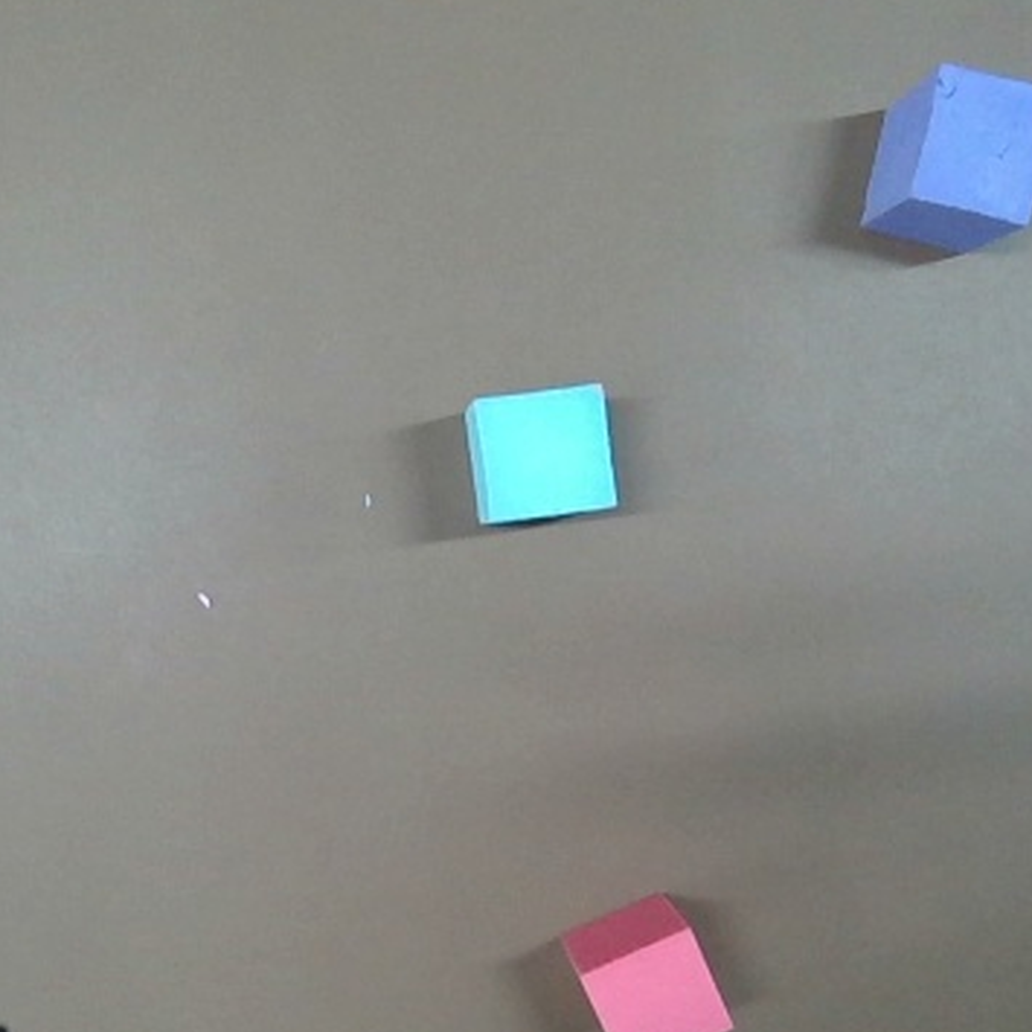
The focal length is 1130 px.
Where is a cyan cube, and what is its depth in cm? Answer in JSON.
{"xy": [542, 454], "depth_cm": 53.4}
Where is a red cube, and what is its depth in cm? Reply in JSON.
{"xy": [646, 986], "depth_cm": 56.7}
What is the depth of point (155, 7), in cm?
56.0
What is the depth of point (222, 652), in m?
0.599
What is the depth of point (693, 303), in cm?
58.5
